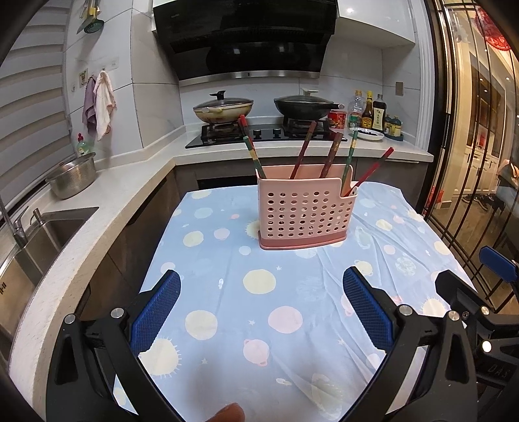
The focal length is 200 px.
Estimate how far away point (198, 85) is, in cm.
106.2
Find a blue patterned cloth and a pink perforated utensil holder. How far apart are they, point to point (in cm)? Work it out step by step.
Blue patterned cloth: pixel (262, 330), depth ~ 24.1 cm
Pink perforated utensil holder: pixel (305, 211), depth ~ 33.4 cm
Offset in the image plane ~ 18.0 cm
Depth offset = 33.4 - 24.1 = 9.3 cm
Total distance = sqrt(offset in the image plane**2 + depth offset**2) = sqrt(18.0**2 + 9.3**2) = 20.3 cm
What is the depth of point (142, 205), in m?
0.521
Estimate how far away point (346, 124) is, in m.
1.179
